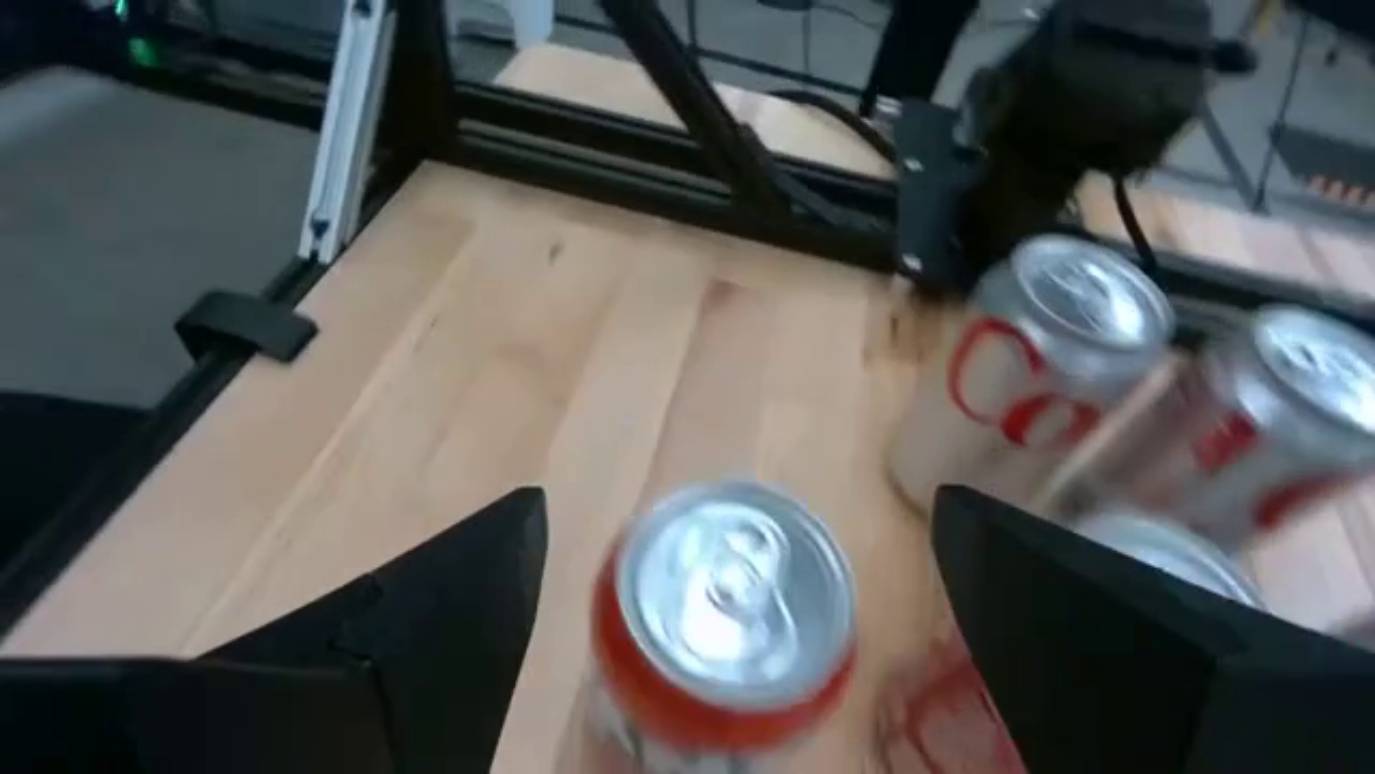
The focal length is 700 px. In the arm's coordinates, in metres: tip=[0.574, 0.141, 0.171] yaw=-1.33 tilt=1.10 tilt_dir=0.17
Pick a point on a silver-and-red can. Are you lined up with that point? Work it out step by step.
Silver-and-red can: at (722, 598)
Going straight down, the gripper lands at: (702, 642)
Error right in the image ≈ 0.005 m
Error up in the image ≈ 0.010 m
Image right, in the arm's axes = (cos(yaw), sin(yaw)) = (cos(-1.33), sin(-1.33)) = (0.238, -0.971)
Image up, in the arm's axes = (-sin(yaw), cos(yaw)) = (0.971, 0.238)
Move = error right × image right + error up × image up = 0.005 × (0.238, -0.971) + 0.010 × (0.971, 0.238) = (0.011, -0.002) m
Goal = tip + move = (0.574, 0.141) + (0.011, -0.002) = (0.585, 0.139) m
Length of the move = √(0.011² + (-0.002)²) = 0.011 m
Lined up (within 0.02 m)? 0.011 < 0.02, so yes
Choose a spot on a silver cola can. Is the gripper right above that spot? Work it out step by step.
Silver cola can: at (1058, 342)
Going straight down, the gripper lands at: (702, 642)
Error right in the image ≈ 0.124 m
Error up in the image ≈ 0.111 m
Image right, in the arm's axes = (cos(yaw), sin(yaw)) = (cos(-1.33), sin(-1.33)) = (0.238, -0.971)
Image up, in the arm's axes = (-sin(yaw), cos(yaw)) = (0.971, 0.238)
Move = error right × image right + error up × image up = 0.124 × (0.238, -0.971) + 0.111 × (0.971, 0.238) = (0.137, -0.094) m
Goal = tip + move = (0.574, 0.141) + (0.137, -0.094) = (0.711, 0.047) m
Length of the move = √(0.137² + (-0.094)²) = 0.166 m
Lined up (within 0.02 m)? 0.166 ≥ 0.02, so no
